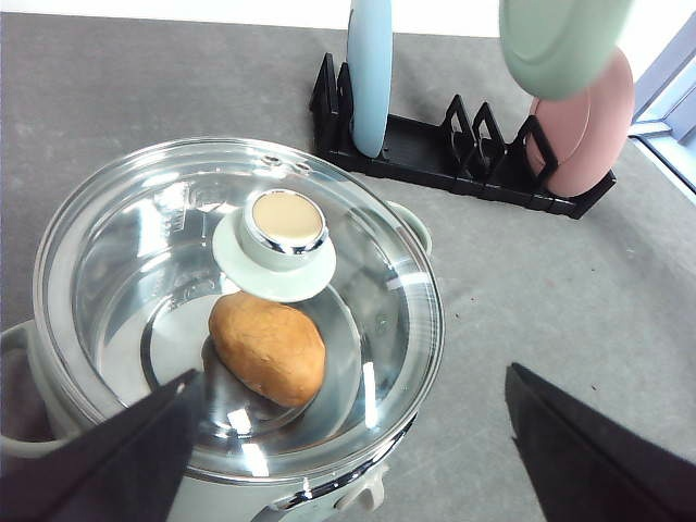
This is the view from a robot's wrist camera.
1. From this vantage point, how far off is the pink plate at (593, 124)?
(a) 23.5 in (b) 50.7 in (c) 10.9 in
a
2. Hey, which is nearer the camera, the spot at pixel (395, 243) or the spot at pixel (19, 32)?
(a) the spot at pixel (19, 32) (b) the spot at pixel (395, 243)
b
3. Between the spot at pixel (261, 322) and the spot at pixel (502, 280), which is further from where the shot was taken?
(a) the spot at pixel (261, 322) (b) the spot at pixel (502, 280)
b
